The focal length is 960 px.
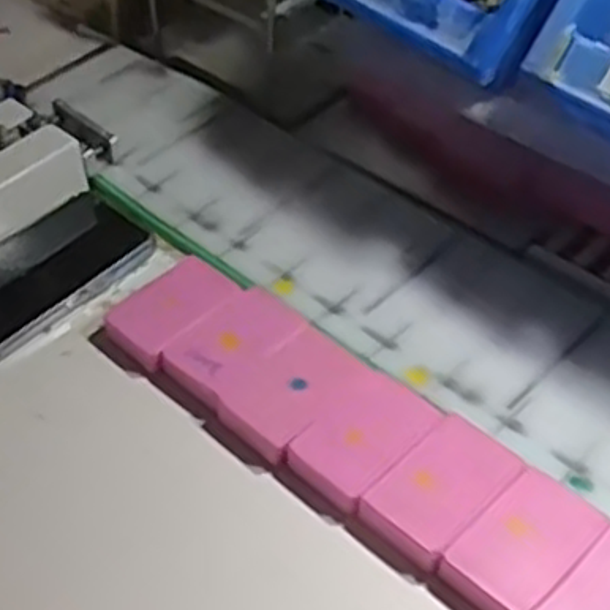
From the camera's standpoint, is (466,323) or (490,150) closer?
(466,323)

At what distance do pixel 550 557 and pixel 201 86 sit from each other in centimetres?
40.0

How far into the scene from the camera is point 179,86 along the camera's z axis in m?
0.67

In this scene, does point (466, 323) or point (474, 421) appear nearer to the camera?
point (474, 421)

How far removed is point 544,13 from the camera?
17.70 inches

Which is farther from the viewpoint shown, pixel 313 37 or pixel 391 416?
pixel 313 37

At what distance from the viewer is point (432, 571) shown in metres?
0.42

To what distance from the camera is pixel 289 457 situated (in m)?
0.46

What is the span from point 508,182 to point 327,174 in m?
0.11

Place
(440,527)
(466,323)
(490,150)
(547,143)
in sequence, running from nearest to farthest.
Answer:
(440,527), (547,143), (466,323), (490,150)

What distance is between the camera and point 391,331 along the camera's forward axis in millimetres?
519

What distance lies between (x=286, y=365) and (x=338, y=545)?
9.6 centimetres

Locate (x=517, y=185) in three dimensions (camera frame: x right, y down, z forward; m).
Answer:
(0.121, -0.067, 0.574)

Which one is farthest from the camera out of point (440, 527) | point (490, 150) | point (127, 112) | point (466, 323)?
point (127, 112)

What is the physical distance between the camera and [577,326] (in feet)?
1.70

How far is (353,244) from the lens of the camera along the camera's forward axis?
1.856 ft

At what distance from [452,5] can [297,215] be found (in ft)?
0.52

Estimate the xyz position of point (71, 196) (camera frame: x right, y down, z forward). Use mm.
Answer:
(-144, -67, 592)

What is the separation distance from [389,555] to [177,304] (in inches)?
6.98

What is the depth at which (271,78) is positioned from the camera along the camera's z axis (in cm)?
67.4

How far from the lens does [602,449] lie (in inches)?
18.35

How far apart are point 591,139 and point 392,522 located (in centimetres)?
19.6

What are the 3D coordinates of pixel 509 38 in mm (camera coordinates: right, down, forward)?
(90, -118, 451)
